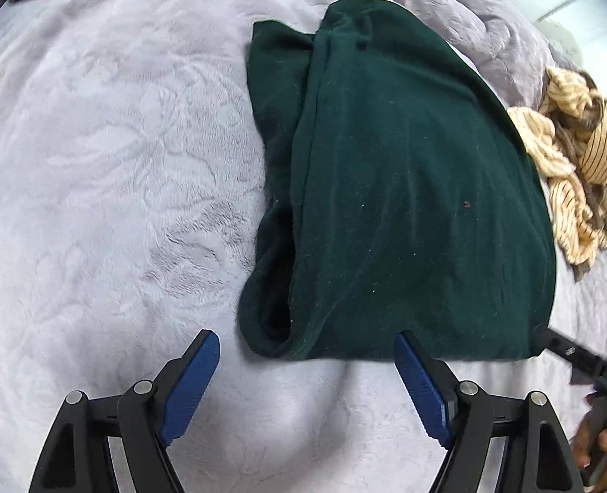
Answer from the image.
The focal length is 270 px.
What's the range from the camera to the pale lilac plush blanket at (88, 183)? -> 9.1 centimetres
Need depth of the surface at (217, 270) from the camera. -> 10.5 centimetres
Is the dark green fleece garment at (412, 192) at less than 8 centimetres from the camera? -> No
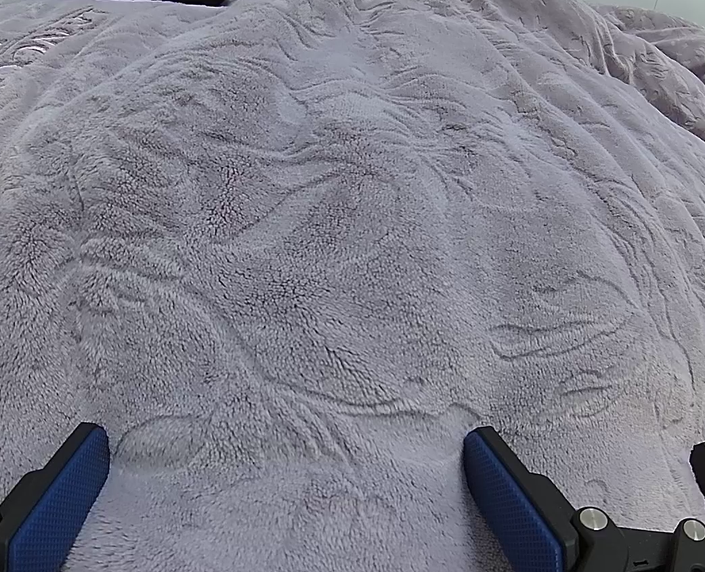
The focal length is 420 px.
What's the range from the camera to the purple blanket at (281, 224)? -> 12.7 centimetres
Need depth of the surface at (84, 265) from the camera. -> 10.2 centimetres
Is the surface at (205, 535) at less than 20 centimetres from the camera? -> Yes
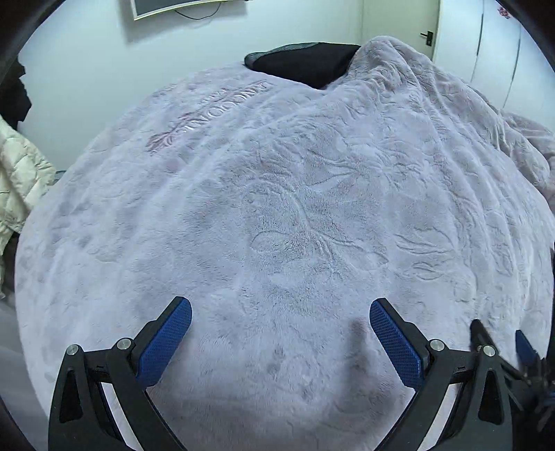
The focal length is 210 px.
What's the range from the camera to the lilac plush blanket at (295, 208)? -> 15.4 centimetres
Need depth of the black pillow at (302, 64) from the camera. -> 32.0 centimetres
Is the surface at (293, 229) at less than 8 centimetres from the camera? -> No
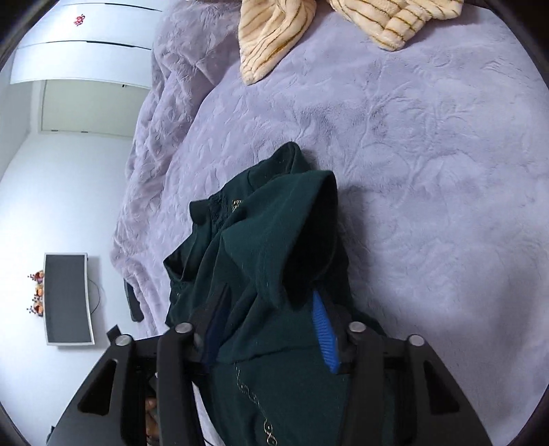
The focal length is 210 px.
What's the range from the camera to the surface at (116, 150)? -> 191.9 centimetres
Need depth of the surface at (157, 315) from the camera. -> 48.4 centimetres
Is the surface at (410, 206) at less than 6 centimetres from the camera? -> No
